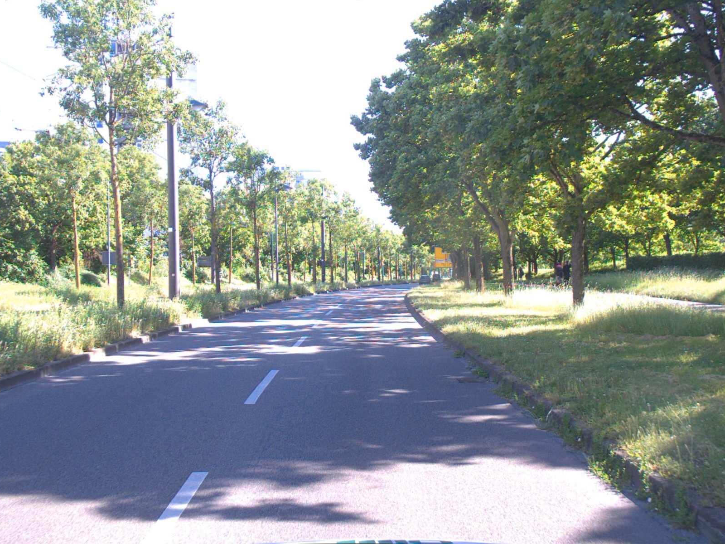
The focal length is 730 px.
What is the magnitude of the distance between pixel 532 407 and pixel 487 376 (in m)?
2.56

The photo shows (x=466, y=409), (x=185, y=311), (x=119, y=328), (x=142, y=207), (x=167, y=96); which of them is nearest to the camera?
(x=466, y=409)

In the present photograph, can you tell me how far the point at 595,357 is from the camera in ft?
35.5

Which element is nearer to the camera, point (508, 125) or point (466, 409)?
point (466, 409)

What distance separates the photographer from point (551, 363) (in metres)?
10.4

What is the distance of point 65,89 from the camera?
53.9ft

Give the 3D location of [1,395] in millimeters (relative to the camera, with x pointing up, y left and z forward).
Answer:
(-1456, 4478, 9036)

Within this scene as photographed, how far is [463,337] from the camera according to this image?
14.9m

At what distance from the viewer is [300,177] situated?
48745mm

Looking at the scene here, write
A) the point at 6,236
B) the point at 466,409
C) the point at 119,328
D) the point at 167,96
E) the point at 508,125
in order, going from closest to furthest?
the point at 466,409
the point at 508,125
the point at 119,328
the point at 167,96
the point at 6,236

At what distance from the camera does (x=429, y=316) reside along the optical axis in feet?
73.8

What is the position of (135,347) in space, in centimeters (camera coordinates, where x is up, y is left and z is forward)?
(-147, 466, 1496)

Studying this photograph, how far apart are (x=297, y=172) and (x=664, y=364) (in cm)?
4068

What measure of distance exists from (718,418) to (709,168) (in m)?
9.15

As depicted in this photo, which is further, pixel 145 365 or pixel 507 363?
pixel 145 365

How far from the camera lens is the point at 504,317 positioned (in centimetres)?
2047

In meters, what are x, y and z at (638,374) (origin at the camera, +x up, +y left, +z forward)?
(-1.16, -3.28, 8.74)

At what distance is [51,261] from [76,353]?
199ft

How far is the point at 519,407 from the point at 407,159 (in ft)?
69.8

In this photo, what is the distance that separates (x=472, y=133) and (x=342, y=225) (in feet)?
220

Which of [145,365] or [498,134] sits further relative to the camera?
[145,365]

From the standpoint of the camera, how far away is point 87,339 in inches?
504

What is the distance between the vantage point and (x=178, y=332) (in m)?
18.4
